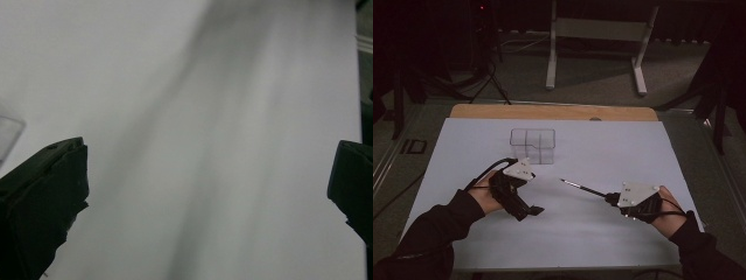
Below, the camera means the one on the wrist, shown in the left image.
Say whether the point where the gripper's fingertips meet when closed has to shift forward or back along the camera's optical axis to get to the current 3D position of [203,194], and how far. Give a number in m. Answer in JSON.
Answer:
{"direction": "forward", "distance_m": 0.093}

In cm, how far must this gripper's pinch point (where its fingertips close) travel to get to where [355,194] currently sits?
5.6

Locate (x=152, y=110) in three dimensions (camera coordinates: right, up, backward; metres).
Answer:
(-0.033, 0.028, -0.239)

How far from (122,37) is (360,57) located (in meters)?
1.166

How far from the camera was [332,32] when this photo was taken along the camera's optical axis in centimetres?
29.9

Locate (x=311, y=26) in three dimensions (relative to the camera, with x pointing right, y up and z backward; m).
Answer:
(0.150, 0.136, -0.302)

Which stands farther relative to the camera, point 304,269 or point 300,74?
point 300,74

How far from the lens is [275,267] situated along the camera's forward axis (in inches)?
7.26

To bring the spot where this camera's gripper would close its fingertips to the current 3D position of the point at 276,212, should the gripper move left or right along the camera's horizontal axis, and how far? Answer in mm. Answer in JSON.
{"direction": "right", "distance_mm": 63}

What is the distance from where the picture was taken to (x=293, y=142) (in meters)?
0.231

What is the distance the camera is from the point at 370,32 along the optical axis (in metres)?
1.154

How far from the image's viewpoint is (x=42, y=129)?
0.740ft

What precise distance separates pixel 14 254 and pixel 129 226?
0.460 ft

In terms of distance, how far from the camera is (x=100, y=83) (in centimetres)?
25.1

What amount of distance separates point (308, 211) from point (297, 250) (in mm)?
32

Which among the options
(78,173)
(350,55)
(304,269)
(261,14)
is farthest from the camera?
(261,14)

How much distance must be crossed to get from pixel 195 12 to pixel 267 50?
0.099 meters

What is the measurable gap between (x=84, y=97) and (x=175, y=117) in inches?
3.57

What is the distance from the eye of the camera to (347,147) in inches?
3.23

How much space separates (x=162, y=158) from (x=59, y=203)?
14.7cm

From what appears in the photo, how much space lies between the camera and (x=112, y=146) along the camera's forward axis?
221 millimetres

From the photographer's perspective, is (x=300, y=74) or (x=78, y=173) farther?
(x=300, y=74)

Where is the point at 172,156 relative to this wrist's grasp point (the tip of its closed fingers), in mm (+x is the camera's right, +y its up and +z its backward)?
(-22, -8, -107)

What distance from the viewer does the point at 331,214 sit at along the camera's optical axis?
0.204 m

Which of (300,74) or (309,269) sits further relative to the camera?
(300,74)

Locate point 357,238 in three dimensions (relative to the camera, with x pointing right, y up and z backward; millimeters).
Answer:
(132, -76, -196)

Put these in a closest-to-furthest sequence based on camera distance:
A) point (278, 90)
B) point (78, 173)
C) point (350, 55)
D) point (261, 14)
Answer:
point (78, 173)
point (278, 90)
point (350, 55)
point (261, 14)
